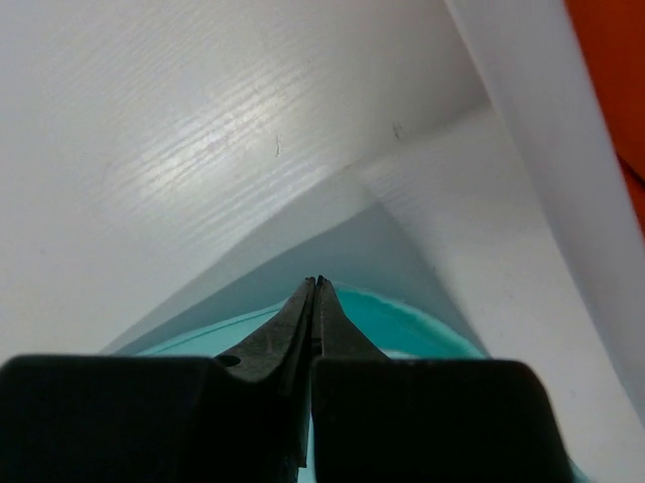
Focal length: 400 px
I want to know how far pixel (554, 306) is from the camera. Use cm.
Its depth is about 20.5 centimeters.
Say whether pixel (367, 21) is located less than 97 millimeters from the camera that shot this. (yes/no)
No
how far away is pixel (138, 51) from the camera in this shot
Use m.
Looks like 0.162 meters.
